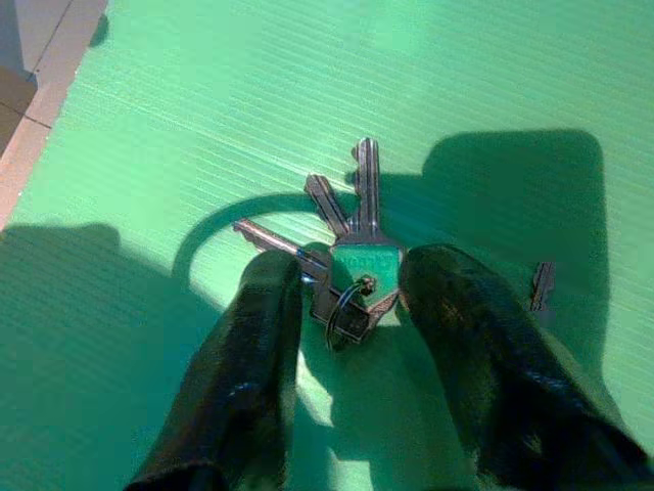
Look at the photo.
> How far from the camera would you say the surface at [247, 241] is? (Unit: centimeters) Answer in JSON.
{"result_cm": 11.8}
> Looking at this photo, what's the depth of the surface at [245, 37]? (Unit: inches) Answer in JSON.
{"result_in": 5.0}
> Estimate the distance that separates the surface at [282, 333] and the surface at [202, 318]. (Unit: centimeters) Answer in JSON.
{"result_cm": 5.5}
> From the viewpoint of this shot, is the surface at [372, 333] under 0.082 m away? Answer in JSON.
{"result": false}
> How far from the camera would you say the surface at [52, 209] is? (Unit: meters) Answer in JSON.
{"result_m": 0.124}
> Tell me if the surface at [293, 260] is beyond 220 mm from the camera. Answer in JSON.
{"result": false}
